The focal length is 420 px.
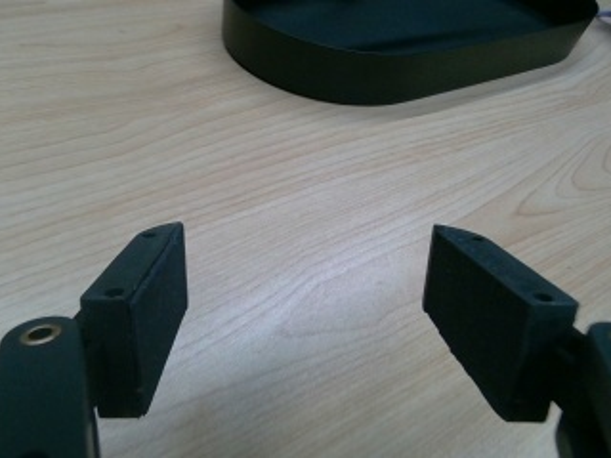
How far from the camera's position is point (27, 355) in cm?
5.7

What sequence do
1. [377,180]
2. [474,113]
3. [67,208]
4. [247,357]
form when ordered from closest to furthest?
[247,357] → [67,208] → [377,180] → [474,113]

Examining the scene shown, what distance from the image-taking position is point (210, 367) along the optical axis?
12.7cm

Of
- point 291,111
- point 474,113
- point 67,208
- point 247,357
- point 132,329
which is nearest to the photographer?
point 132,329

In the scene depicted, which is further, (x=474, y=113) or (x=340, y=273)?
(x=474, y=113)

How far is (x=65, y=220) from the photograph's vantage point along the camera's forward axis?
153 mm

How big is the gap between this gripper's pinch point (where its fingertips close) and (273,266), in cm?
4.4

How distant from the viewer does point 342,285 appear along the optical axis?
6.15 inches

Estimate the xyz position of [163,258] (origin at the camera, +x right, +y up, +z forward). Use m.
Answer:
(-0.028, -0.006, 0.081)

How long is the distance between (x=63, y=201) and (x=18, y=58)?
0.123 metres

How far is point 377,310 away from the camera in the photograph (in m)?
0.152

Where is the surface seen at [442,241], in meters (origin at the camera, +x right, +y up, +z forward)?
(0.030, -0.003, 0.095)

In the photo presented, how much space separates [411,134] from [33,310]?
19.3 centimetres

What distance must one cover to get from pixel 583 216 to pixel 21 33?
12.78 inches

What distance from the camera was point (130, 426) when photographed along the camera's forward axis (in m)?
0.112

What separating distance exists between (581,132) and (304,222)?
19.1 cm

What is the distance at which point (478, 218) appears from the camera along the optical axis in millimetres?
193

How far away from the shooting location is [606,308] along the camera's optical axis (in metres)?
0.171

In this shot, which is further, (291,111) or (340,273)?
(291,111)

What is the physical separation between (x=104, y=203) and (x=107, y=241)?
0.82 inches

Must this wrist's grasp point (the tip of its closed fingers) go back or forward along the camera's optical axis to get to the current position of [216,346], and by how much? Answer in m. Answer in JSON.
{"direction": "forward", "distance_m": 0.018}

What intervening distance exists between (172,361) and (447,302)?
0.272 ft

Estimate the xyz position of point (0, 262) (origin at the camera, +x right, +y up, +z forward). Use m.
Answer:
(-0.107, -0.012, 0.136)

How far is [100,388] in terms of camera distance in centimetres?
6.8

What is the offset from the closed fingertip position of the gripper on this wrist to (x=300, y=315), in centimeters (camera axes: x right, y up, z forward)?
(-0.1, -2.3, 3.1)

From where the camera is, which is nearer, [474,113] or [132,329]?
[132,329]

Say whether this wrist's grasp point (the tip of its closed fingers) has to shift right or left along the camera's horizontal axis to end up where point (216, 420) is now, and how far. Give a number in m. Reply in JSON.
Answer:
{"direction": "left", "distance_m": 0.025}
